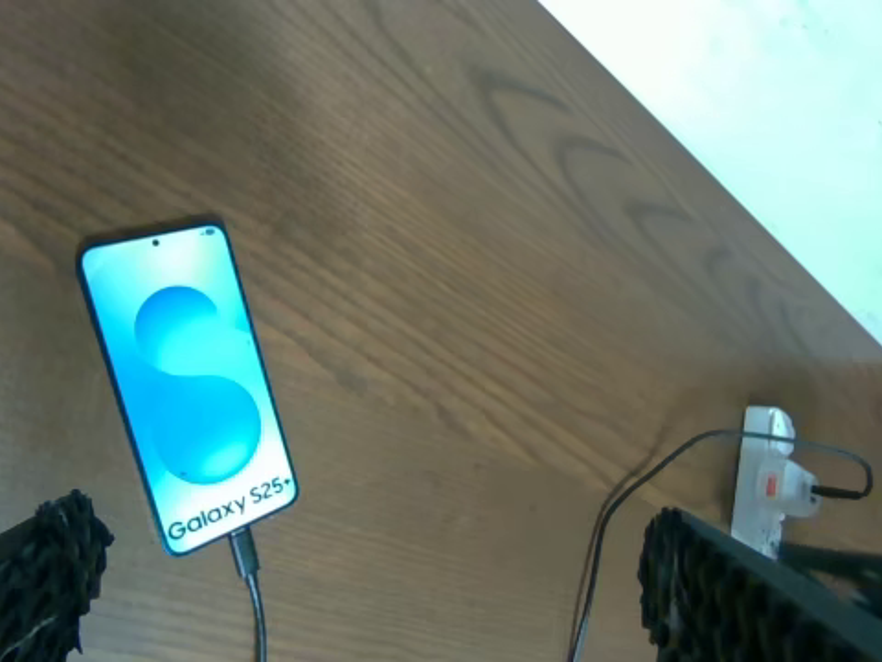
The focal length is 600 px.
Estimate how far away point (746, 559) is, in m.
0.077
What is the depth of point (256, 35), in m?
0.342
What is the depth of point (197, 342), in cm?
30.3
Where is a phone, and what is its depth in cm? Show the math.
Position in the image: (160, 282)
Edges: (147, 233), (231, 532)
Size in pixels = sqrt((231 - 147)^2 + (532 - 233)^2) = 311 px
True size ≈ 15.8 cm
Depth = focal length * true size / size in pixels = 600 * 15.8 / 311 = 30.5 cm
